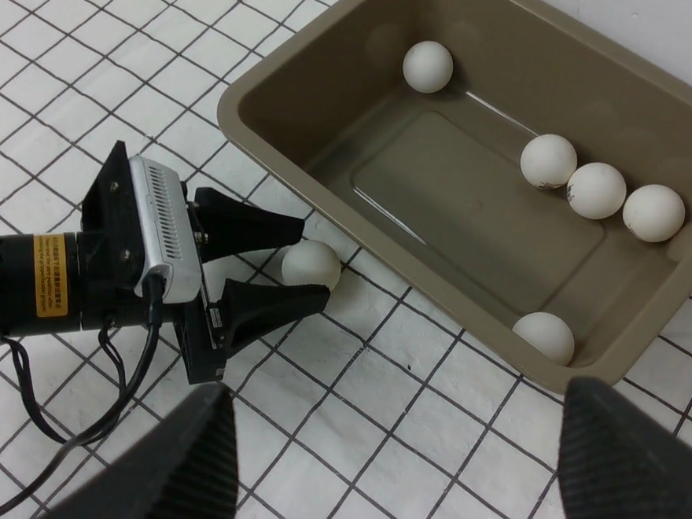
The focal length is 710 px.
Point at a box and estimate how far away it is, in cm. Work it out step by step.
Position in the image: (266, 91)
Endpoints: (333, 5), (691, 292)
Size in the image = √((691 − 333)² + (292 − 5)²) = 459 px
Physical size ≈ 30.6 cm
Depth = focal length × physical size / size in the image = 710 × 30.6 / 459 = 47.3 cm
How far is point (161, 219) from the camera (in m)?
0.36
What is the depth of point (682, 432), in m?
0.45
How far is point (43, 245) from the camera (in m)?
0.38
